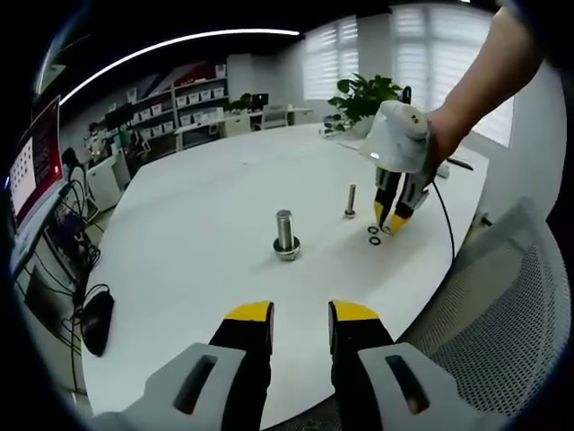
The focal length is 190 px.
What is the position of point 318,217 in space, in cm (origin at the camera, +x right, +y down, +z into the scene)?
(3.8, -0.2, 34.0)

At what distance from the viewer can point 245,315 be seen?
8.8cm

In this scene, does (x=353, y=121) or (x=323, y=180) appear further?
(x=353, y=121)

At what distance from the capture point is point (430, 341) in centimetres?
14.0

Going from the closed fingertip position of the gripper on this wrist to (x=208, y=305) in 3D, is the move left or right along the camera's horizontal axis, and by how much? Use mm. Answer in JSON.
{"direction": "left", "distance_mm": 108}

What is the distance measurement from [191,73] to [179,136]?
2943 mm

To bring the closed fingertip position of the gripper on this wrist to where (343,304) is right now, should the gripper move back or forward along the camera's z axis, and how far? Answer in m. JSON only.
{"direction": "back", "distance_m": 0.024}

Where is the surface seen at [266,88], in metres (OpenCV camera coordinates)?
(-0.912, -3.823, 4.593)

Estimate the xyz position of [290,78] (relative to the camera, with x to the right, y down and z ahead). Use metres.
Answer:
(-0.201, -3.664, 3.997)

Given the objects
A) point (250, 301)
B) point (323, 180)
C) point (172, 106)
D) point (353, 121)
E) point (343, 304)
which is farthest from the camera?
point (172, 106)

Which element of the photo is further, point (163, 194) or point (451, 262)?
point (163, 194)

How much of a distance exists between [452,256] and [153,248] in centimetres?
53.5

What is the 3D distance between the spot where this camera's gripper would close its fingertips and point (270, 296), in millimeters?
104

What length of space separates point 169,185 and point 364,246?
0.586m

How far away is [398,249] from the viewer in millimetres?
265

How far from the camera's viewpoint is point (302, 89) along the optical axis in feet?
12.459

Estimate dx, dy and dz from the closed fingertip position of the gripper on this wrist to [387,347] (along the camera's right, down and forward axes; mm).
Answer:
(38, 2, -67)

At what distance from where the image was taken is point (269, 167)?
0.555 m

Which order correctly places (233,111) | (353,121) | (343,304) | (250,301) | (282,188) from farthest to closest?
(233,111) > (353,121) > (282,188) > (250,301) > (343,304)

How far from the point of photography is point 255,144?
0.816 meters

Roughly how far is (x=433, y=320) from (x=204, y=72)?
6.235 m

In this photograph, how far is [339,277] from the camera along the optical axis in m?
0.233

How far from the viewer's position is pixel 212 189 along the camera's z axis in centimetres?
45.7

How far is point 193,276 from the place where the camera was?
0.236 m

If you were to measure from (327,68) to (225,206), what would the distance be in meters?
4.075

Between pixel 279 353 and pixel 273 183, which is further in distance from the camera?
pixel 273 183

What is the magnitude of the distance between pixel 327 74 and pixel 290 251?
13.607 ft
